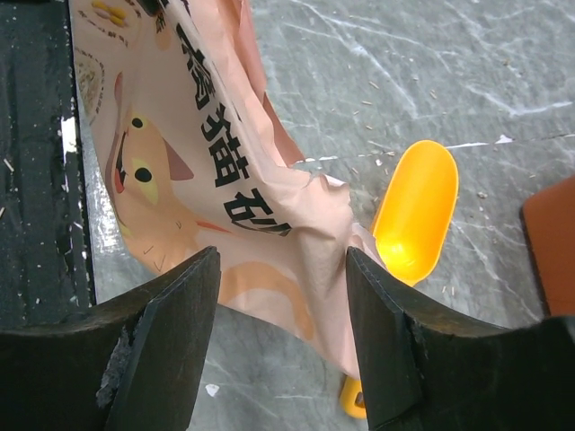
### Starting from the centre of the picture, which direction leads away from the bag at <196, 153>, left or right?
right

### Suppose the scoop at <411, 220> gets nudged to the left in the picture; would it end up more centred?
yes

### If the camera image were accidentally flipped horizontally twice, which side of the gripper would the scoop at <411, 220> be on, right or left?
right

